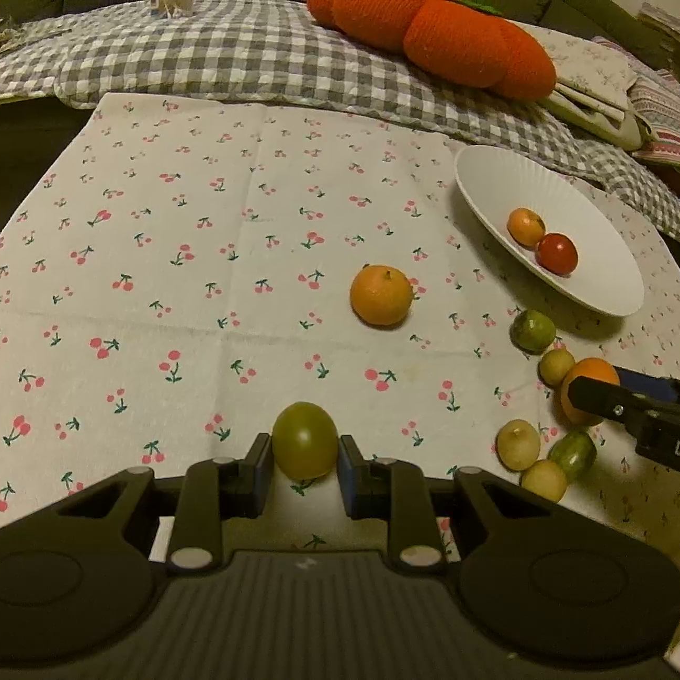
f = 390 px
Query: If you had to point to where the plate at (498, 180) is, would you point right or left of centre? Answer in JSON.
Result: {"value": "right"}
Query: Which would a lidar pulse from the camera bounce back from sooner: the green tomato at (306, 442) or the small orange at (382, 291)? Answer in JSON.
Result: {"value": "the green tomato"}
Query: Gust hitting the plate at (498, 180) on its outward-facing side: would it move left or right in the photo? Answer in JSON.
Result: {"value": "left"}
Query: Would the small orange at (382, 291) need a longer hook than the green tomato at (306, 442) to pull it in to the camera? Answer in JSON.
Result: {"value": "yes"}
